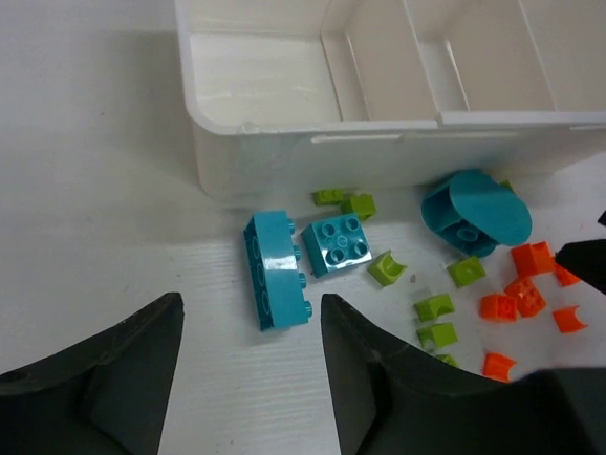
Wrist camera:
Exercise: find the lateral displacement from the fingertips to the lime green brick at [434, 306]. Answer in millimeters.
106 mm right
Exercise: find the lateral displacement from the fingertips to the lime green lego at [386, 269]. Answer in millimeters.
77 mm right
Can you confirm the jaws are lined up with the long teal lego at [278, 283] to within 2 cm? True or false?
false
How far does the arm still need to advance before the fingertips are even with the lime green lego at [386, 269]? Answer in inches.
2.9 in
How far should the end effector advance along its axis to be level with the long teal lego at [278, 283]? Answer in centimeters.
4.5 cm
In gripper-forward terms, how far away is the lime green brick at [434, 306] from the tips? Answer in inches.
2.1 in
